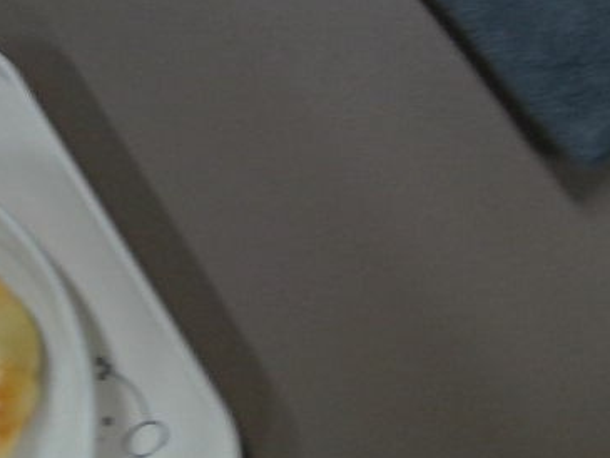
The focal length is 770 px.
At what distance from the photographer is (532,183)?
0.877 feet

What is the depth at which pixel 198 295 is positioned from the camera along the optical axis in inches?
11.72

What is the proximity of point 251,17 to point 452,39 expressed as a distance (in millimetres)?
77

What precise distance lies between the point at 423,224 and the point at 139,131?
120 millimetres

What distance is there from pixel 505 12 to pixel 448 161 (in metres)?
0.052

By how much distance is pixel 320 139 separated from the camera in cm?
29.0

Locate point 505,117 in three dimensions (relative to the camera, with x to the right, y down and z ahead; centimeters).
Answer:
(6.8, -3.8, 27.1)

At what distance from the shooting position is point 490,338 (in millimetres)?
269

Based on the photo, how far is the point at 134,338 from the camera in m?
0.302

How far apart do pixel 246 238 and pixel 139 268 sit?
4.6 centimetres

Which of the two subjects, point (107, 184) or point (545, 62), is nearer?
point (545, 62)

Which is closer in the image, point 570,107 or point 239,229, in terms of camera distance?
point 570,107

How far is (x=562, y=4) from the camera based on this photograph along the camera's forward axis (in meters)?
0.256

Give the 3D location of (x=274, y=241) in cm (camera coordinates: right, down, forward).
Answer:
(-1.1, 0.5, 29.1)

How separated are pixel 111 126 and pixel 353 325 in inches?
5.02

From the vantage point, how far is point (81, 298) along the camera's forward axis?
30.9 centimetres

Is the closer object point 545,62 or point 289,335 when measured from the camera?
point 545,62

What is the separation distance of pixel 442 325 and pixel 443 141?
6.5 centimetres

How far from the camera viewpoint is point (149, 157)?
0.308 m

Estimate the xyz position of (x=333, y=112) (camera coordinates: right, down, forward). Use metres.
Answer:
(0.010, -0.043, 0.289)

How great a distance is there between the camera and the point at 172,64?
1.014ft
